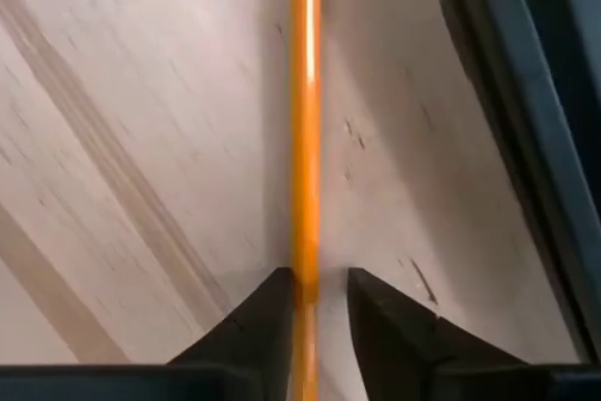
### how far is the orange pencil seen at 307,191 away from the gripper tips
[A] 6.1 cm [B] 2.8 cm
B

